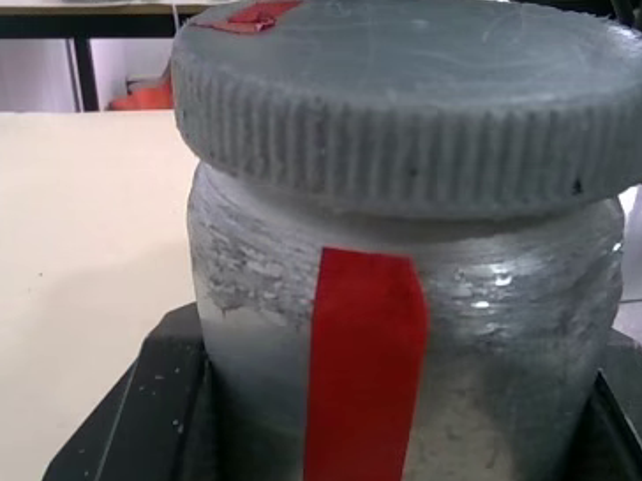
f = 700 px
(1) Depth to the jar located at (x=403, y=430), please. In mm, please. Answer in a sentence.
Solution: The depth of the jar located at (x=403, y=430) is 62 mm.
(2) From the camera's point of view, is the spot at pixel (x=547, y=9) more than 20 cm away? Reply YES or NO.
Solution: NO
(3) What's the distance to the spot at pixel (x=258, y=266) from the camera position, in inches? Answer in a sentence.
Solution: In this image, the depth of the spot at pixel (x=258, y=266) is roughly 2.5 in.
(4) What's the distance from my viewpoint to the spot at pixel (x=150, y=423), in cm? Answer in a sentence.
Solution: In this image, the depth of the spot at pixel (x=150, y=423) is roughly 6.5 cm.
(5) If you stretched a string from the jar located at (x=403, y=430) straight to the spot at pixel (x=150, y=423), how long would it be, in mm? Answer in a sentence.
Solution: The distance separating the jar located at (x=403, y=430) and the spot at pixel (x=150, y=423) is roughly 23 mm.
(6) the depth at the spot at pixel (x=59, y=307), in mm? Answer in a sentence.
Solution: The spot at pixel (x=59, y=307) appears at a camera distance of 370 mm.
